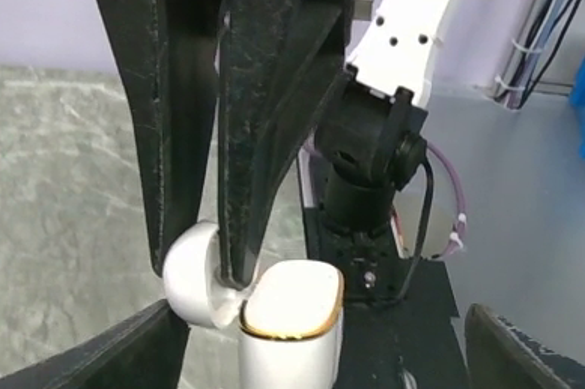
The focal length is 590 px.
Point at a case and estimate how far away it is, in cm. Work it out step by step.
Location: (292, 362)
Edge pixels: (167, 299), (337, 359)
Size in the image = sqrt((337 - 167)**2 + (359 - 299)**2) = 180 px
True size ~ 4.1 cm
Depth = focal length * true size / size in the image = 590 * 4.1 / 180 = 13.4 cm
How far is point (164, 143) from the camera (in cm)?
13.2
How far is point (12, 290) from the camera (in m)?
0.445
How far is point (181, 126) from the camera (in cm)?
14.0
